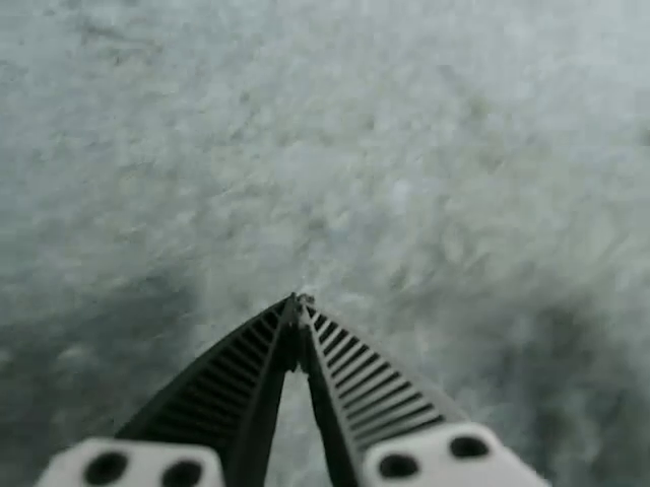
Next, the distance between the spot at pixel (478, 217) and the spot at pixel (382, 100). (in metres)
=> Roughly 0.085 metres.
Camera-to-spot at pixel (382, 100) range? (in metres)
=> Roughly 0.255 metres.
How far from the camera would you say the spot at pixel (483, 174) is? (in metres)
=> Roughly 0.242 metres.
